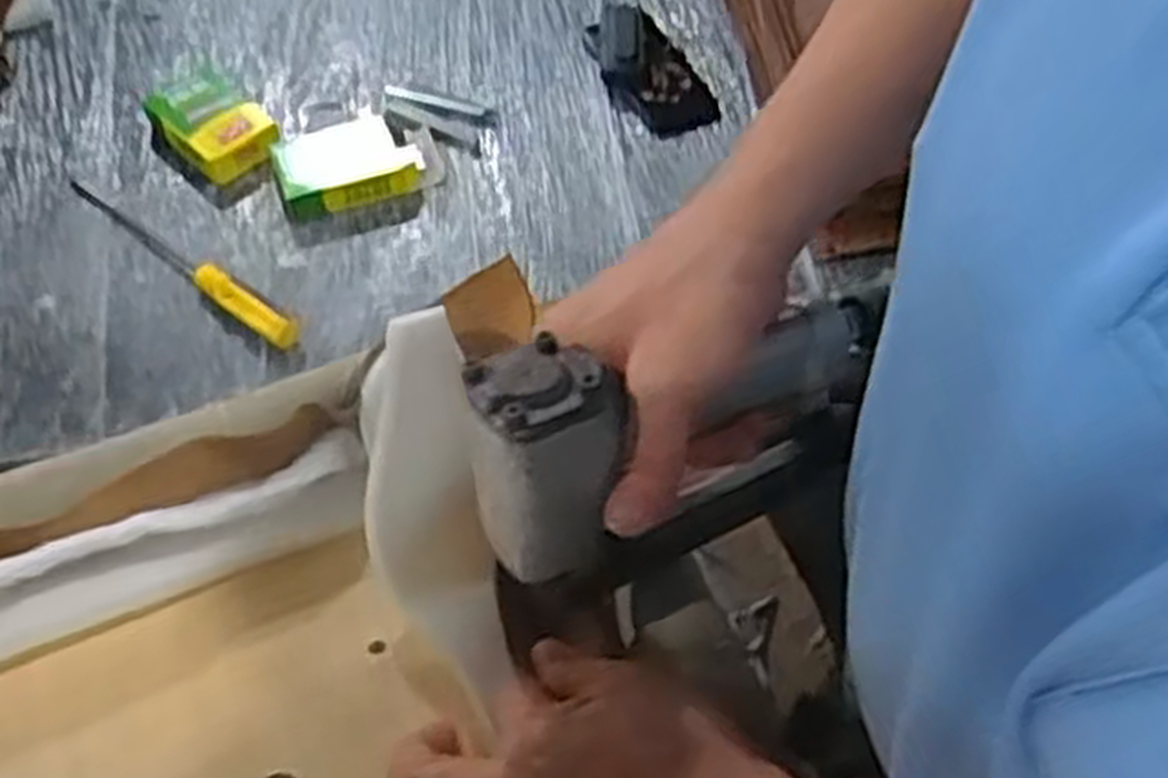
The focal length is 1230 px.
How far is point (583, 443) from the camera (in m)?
0.486
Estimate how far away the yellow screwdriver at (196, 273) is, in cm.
109.7
